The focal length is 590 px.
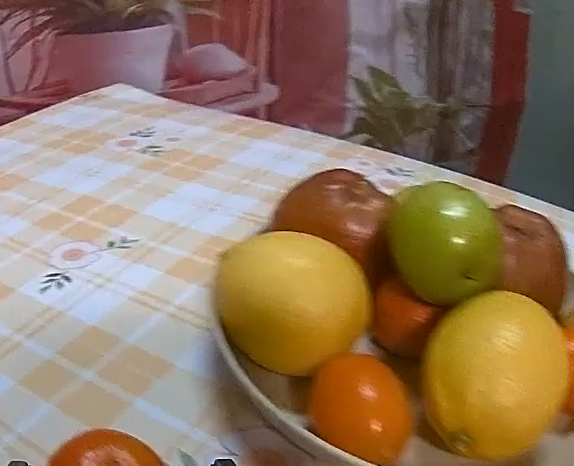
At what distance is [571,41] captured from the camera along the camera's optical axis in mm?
1339

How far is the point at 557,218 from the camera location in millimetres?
420

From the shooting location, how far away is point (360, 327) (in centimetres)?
22.6

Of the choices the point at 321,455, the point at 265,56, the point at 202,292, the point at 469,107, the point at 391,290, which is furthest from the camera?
the point at 469,107

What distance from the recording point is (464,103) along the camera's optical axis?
94.8 centimetres

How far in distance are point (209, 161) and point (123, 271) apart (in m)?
0.162

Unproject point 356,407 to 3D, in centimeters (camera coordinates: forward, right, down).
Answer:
(19.1, 2.5, 5.6)

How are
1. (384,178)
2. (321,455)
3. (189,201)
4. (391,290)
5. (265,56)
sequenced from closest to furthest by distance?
(321,455) → (391,290) → (189,201) → (384,178) → (265,56)

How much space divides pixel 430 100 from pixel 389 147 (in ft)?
0.346

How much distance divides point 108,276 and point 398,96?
2.256 feet

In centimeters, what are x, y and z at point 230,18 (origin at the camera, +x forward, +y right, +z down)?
(71.9, -5.8, -27.3)

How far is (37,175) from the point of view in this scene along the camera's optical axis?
417mm

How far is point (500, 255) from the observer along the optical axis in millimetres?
225

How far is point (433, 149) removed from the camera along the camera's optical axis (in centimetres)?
96.1

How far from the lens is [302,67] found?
2.633 ft

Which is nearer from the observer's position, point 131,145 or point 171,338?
point 171,338

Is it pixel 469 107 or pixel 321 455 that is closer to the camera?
pixel 321 455

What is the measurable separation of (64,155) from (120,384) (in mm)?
275

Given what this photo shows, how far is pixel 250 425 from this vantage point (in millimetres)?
220

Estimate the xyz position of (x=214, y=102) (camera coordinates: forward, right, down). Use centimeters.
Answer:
(75.8, -8.8, -17.0)

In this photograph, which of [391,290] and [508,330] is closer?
[508,330]

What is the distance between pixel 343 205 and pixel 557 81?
136.8cm

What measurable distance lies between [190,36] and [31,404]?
58.0 centimetres
